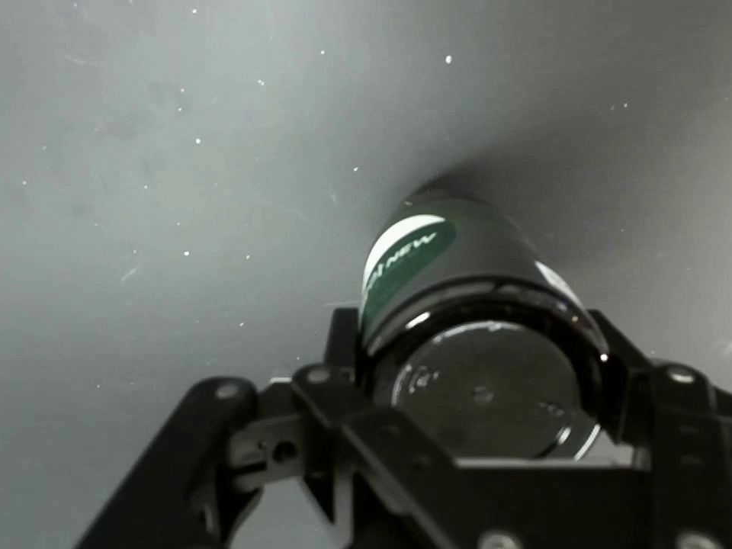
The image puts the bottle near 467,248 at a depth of one hundred sixty-three millimetres.
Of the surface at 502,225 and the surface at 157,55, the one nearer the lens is the surface at 502,225.
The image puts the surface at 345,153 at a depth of two hundred fifty-one millimetres.
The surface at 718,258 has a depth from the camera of two hundred fifty-five millimetres.
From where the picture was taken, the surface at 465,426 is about one hundred forty-five millimetres away.
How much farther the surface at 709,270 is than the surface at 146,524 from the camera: one hundred seventy-seven millimetres.
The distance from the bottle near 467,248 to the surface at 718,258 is one hundred sixty millimetres.
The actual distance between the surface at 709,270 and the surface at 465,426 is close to one hundred seventy-eight millimetres.
